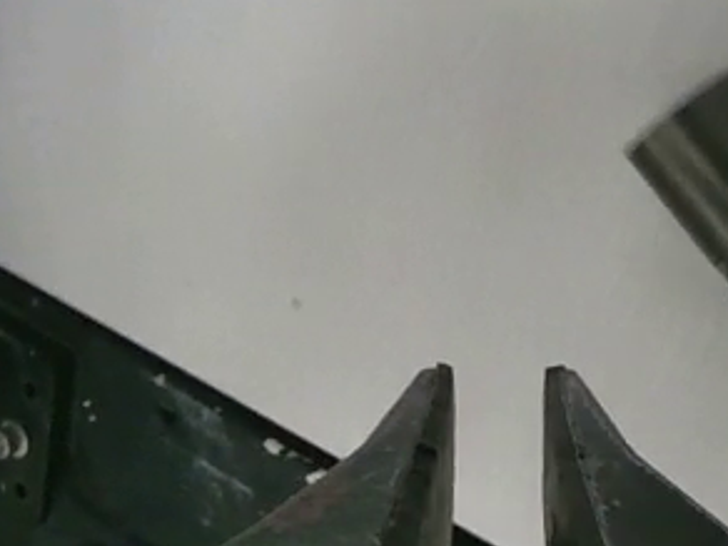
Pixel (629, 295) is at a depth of 0.218 meters.
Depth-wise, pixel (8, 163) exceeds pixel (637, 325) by 0.113 meters.
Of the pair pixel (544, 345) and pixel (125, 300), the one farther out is pixel (125, 300).
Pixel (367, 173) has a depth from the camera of 0.252 meters.
